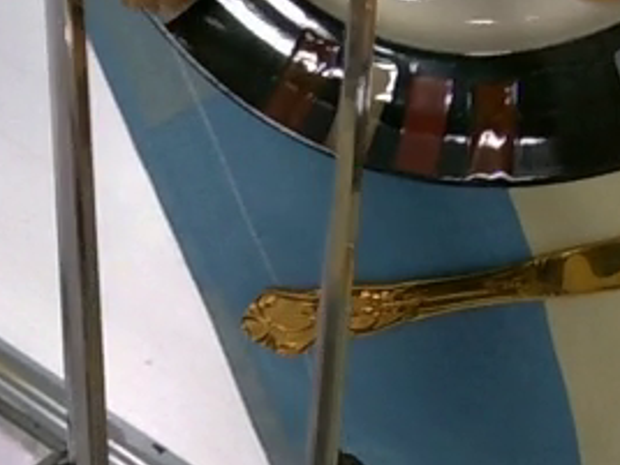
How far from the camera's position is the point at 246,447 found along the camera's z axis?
0.352m

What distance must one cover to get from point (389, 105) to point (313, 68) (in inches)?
0.92

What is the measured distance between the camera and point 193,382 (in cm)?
34.8

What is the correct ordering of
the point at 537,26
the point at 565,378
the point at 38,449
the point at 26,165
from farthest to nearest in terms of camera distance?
the point at 38,449, the point at 26,165, the point at 565,378, the point at 537,26

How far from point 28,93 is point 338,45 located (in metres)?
0.125

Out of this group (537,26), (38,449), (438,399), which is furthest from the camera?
(38,449)

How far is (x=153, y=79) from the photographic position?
0.299m

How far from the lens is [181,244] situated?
322mm

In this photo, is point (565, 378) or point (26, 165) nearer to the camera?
point (565, 378)

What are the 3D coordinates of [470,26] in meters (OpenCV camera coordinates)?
(0.041, -0.052, 0.246)

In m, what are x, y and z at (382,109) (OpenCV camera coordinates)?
(0.019, -0.032, 0.255)

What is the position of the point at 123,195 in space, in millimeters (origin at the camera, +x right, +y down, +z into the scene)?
(-67, -13, 324)

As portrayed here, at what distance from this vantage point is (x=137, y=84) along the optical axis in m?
0.301

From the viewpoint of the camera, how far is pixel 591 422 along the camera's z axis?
0.953 feet

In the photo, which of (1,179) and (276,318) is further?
(1,179)

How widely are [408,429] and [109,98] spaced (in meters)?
0.153

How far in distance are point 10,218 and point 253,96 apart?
0.446 feet

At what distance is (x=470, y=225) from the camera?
0.916 feet

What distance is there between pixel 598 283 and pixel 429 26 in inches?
3.52

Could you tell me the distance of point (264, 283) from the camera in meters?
0.316

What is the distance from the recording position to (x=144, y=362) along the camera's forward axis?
353 mm

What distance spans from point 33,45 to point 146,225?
71 mm

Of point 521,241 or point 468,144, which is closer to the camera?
point 468,144
